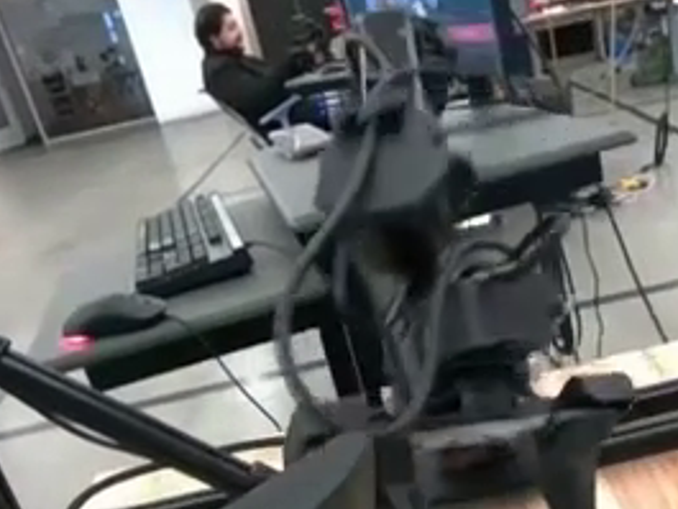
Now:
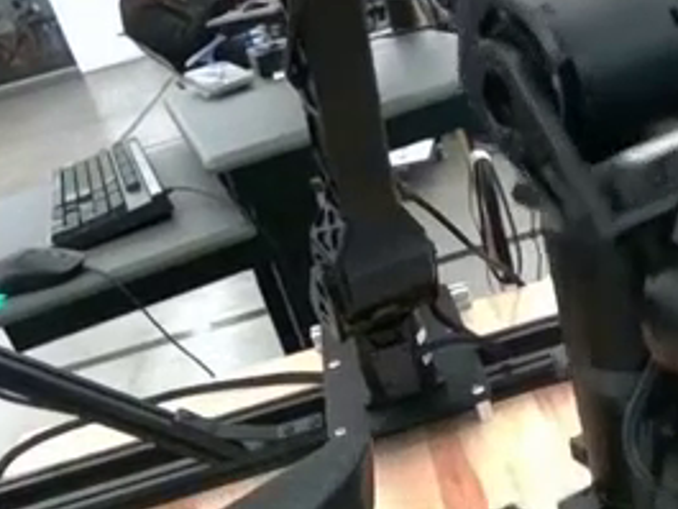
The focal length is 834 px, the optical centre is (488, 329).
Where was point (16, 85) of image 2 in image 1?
[97, 132]
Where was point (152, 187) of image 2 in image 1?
[233, 241]
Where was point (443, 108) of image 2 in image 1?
[519, 180]
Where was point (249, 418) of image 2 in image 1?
hidden
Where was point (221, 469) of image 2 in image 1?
out of view
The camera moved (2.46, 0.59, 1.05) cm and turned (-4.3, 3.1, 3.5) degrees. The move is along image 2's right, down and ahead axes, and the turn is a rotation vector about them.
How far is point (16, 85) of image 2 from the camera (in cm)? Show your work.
In image 1: (97, 132)
Lens distortion: small
Corrected for the turn = (97, 132) rotated by (4.3, -3.1, -3.5) degrees = (18, 85)
Shift in x = 18 - 16 = 2 px, too small to triangulate
Depth: about 519.4 cm
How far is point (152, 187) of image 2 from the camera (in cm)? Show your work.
In image 1: (233, 241)
Lens distortion: small
Corrected for the turn = (233, 241) rotated by (4.3, -3.1, -3.5) degrees = (173, 193)
Shift in x = 173 - 152 = 21 px
Pixels from centre = 173 - 488 = -315 px
Depth = (focal length * move right - pixels from centre * move ahead) / shift = (834 * 2.46 - (-315) * 1.05) / 21 = (2051.64 - (-330.75)) / 21 = 2382.39 / 21 = 113.4 cm
